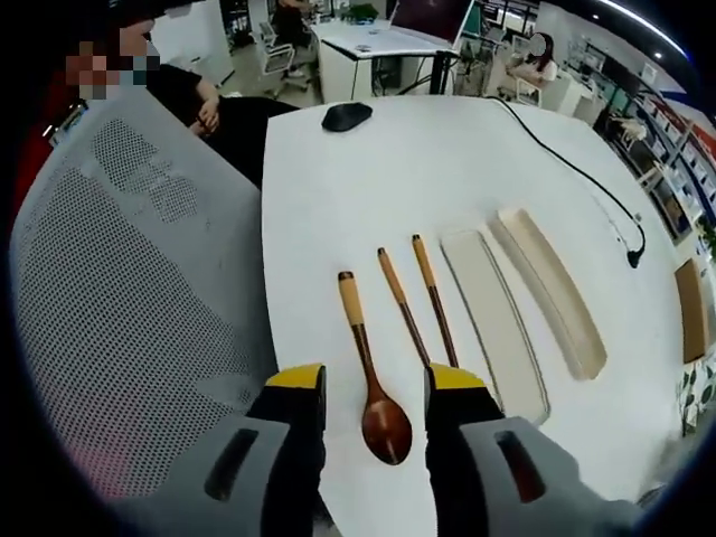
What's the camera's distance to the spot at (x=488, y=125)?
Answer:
38.9 cm, roughly.
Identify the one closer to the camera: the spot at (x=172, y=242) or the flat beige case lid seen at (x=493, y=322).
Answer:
Going with the spot at (x=172, y=242).
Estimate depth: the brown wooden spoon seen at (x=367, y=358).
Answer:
Approximately 19.3 cm.
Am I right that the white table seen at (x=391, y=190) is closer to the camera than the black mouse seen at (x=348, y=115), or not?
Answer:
Yes
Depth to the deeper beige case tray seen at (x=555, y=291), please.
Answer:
Around 21.0 cm.
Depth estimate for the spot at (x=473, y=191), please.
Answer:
About 29.0 cm.
